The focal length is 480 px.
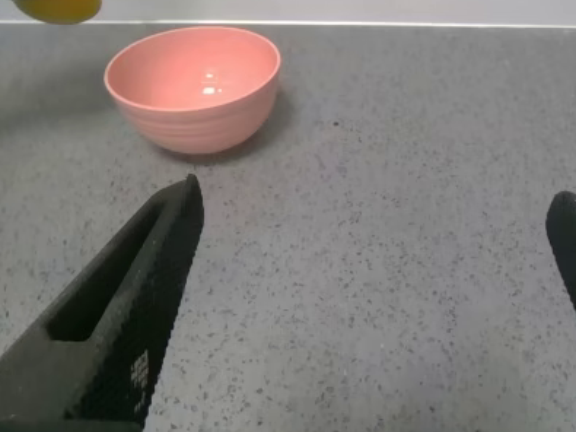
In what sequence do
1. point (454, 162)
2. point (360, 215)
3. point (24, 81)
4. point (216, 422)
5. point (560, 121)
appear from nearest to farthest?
point (216, 422), point (360, 215), point (454, 162), point (560, 121), point (24, 81)

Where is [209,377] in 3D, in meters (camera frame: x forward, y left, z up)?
(0.281, 0.045, -0.094)

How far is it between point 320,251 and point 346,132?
153 mm

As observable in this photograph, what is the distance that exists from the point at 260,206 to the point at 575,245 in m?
0.295

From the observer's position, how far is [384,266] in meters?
0.329

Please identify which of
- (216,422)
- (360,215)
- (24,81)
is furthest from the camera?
(24,81)

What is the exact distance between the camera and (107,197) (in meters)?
0.406

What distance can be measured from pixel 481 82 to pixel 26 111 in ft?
1.575

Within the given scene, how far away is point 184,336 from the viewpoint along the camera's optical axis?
0.993 feet

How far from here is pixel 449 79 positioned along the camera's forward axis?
0.506m

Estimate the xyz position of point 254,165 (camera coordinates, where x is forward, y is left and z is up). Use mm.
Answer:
(422, 28, 44)

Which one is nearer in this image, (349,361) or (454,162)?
(349,361)

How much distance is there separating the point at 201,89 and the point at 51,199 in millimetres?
168

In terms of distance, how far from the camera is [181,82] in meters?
0.469

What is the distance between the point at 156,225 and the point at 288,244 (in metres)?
0.251

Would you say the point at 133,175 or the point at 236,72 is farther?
the point at 236,72

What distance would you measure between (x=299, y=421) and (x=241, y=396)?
37 millimetres

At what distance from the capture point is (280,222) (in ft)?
1.211

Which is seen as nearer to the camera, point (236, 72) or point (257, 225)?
point (257, 225)

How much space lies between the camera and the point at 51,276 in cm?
34.9

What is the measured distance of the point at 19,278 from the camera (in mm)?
351

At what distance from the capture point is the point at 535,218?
0.349 meters

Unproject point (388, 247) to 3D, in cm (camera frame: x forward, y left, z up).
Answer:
(34.1, -7.4, -2.3)
